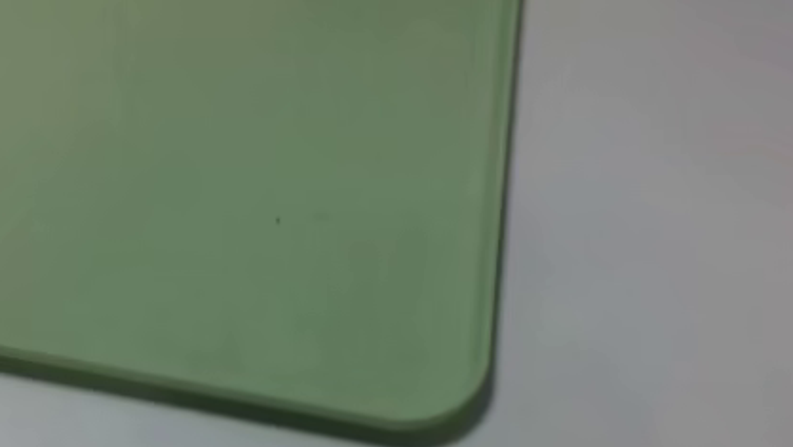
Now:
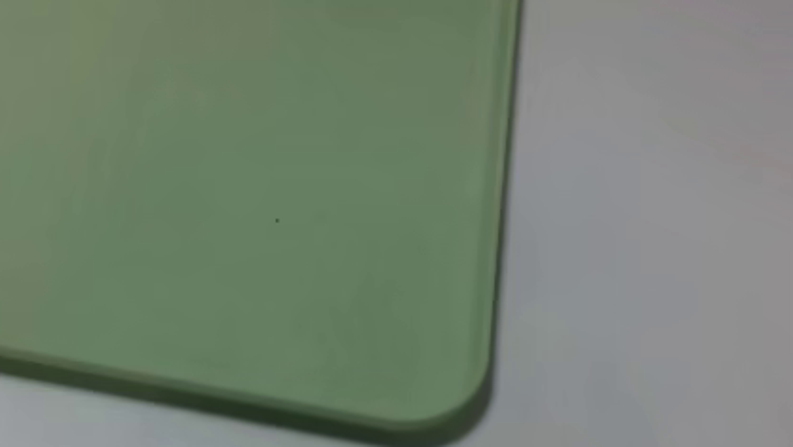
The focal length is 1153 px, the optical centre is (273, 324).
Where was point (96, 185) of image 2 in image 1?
[96, 184]
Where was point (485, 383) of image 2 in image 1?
[487, 382]
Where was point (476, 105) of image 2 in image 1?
[478, 104]
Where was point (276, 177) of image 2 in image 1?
[277, 176]
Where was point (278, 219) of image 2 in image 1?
[279, 218]
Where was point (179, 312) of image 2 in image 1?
[180, 312]
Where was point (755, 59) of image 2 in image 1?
[758, 58]
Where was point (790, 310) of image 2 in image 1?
[792, 310]
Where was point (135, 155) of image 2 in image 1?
[136, 153]
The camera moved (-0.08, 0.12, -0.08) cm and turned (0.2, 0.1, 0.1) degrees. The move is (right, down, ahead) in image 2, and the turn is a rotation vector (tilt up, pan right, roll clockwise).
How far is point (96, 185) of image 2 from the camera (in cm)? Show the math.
Match in image 1: (96, 184)
Lens distortion: small
With the camera's turn undone = (96, 184) rotated by (-0.2, -0.1, -0.1) degrees = (94, 188)
Disparity in y = 188 - 185 = 3 px, too small to triangulate
Estimated depth ≈ 44.3 cm
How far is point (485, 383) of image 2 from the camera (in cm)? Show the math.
Match in image 1: (487, 382)
Lens distortion: small
With the camera's turn undone = (487, 382) rotated by (-0.2, -0.1, -0.1) degrees = (485, 386)
Disparity in y = 386 - 383 = 3 px, too small to triangulate
Estimated depth ≈ 40.8 cm
